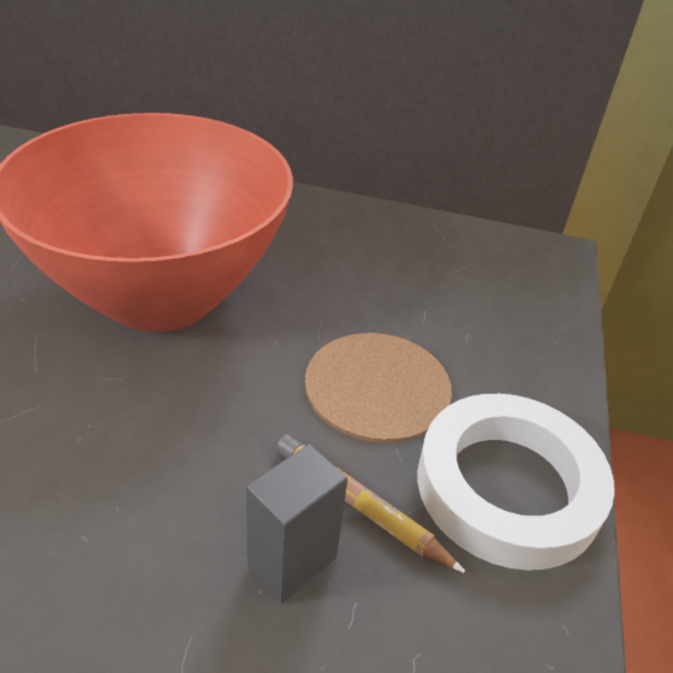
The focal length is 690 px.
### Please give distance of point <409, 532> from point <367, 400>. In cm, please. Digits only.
11.1

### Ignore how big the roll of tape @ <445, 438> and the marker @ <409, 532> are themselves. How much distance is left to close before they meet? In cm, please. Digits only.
1.1

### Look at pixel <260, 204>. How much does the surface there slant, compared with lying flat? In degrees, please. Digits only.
64

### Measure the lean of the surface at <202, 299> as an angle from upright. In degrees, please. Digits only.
31

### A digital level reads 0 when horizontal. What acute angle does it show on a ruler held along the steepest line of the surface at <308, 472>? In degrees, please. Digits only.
0

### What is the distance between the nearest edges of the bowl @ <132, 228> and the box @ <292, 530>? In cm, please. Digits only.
13.9

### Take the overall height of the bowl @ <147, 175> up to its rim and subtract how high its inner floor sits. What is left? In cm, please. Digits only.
10.2

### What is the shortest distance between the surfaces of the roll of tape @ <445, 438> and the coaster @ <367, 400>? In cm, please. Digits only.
0.5

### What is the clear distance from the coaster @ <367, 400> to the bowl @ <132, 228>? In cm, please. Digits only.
7.6

